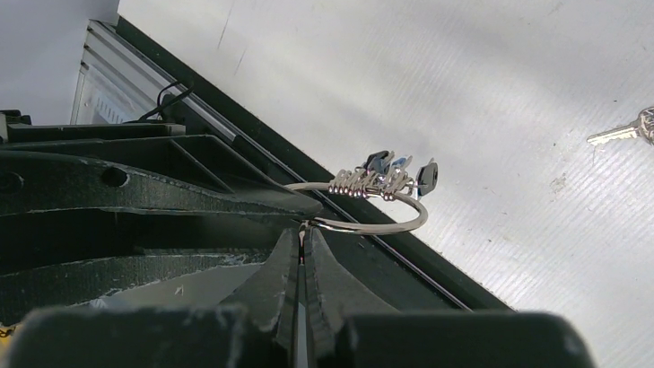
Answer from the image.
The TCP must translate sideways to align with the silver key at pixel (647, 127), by 25.3 centimeters to the right.
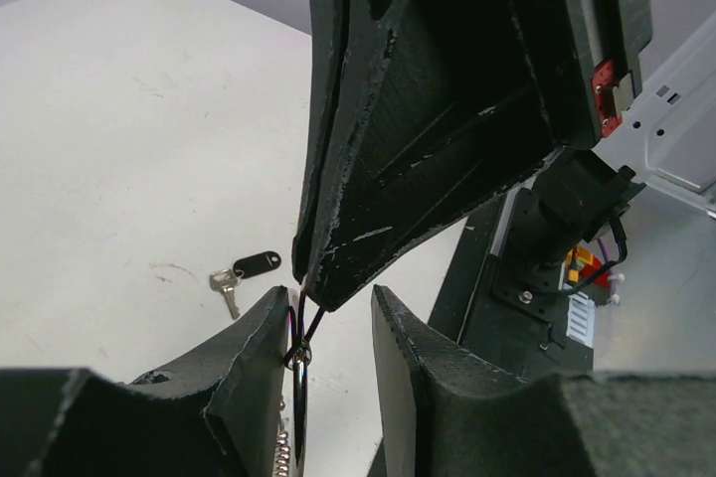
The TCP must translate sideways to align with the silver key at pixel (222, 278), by 10.6 centimeters to the left.
